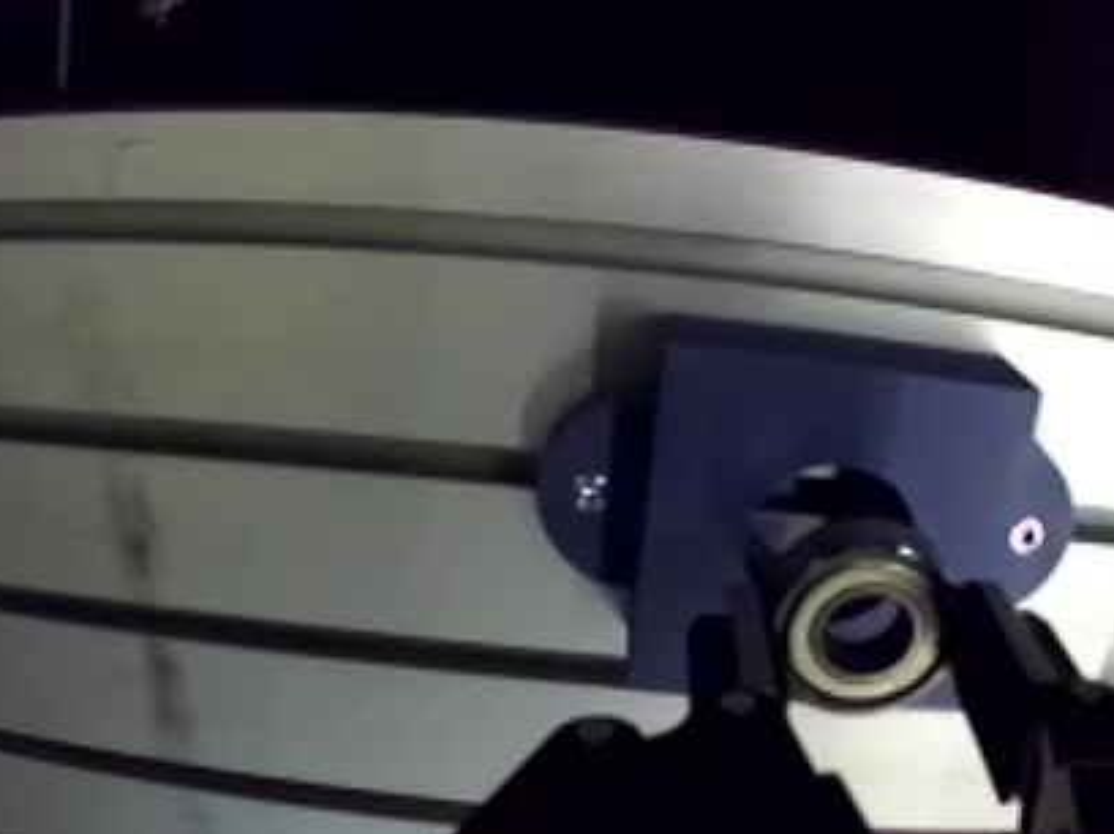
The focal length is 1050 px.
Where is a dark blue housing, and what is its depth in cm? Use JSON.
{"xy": [815, 451], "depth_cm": 20.0}
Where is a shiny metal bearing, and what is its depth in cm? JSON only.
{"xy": [862, 625], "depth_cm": 18.4}
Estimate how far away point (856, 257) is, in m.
0.213
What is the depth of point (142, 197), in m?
0.195
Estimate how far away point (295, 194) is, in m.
0.197
